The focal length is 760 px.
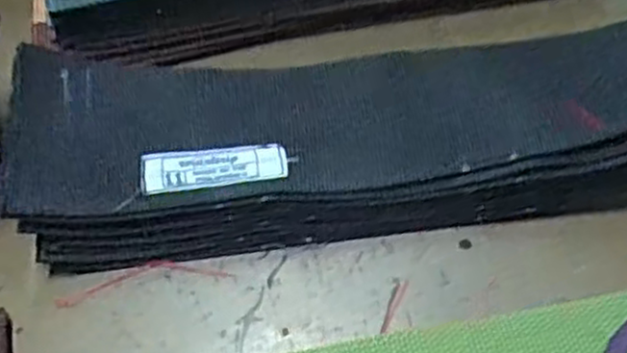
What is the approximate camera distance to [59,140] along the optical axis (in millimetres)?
333

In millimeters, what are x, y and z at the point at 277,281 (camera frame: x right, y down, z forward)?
(-15, 45, 325)

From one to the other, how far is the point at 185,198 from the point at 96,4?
11.2 cm

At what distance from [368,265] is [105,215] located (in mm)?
112

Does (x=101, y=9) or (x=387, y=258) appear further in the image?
(x=101, y=9)

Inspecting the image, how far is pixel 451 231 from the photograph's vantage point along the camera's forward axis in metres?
0.330

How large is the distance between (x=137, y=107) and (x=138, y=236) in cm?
6.0

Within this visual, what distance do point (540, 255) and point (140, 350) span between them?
17.2cm

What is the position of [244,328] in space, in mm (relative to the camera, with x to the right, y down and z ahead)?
(-28, 63, 315)

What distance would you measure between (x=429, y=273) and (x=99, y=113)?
160 mm

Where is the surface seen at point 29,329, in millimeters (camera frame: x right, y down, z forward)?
(-118, 64, 322)

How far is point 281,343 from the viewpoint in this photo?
1.012 feet

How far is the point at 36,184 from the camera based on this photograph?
0.322 meters

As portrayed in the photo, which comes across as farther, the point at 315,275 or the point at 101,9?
the point at 101,9

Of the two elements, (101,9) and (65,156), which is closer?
(65,156)

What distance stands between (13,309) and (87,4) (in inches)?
5.72

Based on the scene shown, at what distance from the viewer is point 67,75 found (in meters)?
0.349

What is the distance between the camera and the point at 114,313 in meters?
0.324

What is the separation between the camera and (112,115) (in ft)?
1.128

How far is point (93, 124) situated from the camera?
1.116ft

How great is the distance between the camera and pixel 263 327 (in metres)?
0.313
